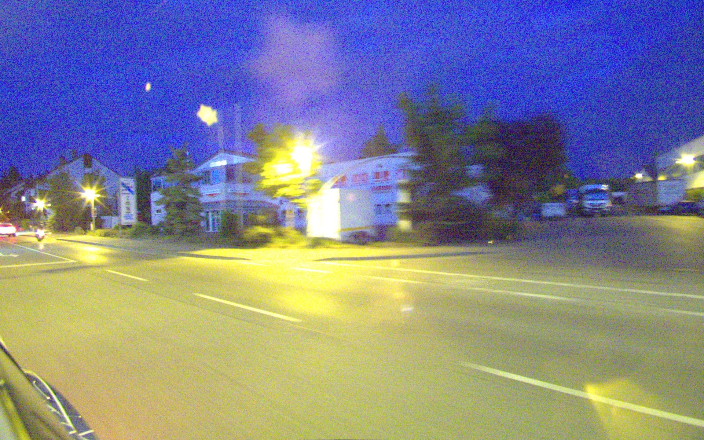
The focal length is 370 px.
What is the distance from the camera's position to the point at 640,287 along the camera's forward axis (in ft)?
23.1

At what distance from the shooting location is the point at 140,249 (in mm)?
19600

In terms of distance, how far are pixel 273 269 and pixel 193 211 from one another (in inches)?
575

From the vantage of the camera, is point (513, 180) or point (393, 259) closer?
point (393, 259)

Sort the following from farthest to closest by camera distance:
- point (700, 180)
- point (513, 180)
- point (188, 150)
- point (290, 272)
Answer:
point (700, 180) → point (188, 150) → point (513, 180) → point (290, 272)

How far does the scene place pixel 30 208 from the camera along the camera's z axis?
6647 centimetres

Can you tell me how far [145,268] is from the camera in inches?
473

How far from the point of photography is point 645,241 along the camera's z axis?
587 inches

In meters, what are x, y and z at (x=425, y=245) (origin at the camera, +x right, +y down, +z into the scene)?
(3.28, 1.06, 15.22)

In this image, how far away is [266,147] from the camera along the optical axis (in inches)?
599

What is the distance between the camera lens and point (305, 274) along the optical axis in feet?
32.6

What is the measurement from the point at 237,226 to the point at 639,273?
1719 cm

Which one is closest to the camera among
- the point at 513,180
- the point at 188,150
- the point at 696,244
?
the point at 696,244

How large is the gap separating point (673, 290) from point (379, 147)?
65.5 metres

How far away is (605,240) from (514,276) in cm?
1027

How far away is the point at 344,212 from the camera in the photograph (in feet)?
53.7

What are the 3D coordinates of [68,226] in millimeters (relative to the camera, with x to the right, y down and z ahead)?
(-32507, 853, 42762)

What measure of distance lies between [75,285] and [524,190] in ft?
65.2

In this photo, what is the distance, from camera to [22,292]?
7.93m

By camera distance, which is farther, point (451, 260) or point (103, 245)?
point (103, 245)

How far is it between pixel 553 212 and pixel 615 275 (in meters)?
28.0

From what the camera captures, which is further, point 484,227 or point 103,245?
point 103,245

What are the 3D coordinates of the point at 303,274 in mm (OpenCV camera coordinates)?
(-1181, 1465, 9914)
